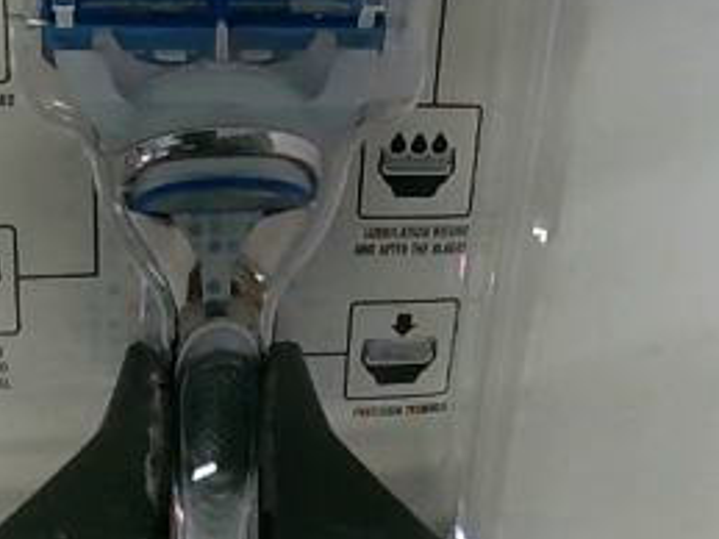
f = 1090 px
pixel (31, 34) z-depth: 12.7 centimetres
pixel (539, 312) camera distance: 16.8 centimetres
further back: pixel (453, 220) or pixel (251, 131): pixel (453, 220)
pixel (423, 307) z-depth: 16.2 centimetres
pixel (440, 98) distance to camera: 15.0 centimetres
